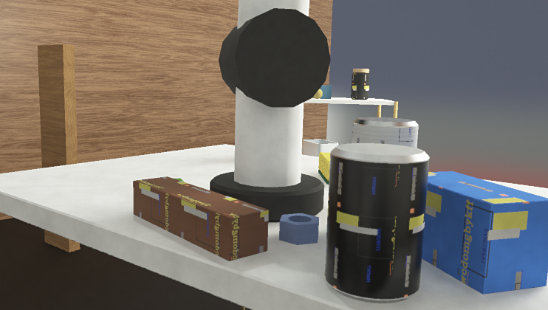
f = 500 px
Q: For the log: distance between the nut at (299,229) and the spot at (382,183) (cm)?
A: roughly 15.6 centimetres
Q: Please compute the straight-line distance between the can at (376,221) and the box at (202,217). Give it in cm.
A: Approximately 17.9 centimetres.
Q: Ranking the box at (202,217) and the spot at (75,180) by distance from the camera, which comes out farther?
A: It would be the spot at (75,180).
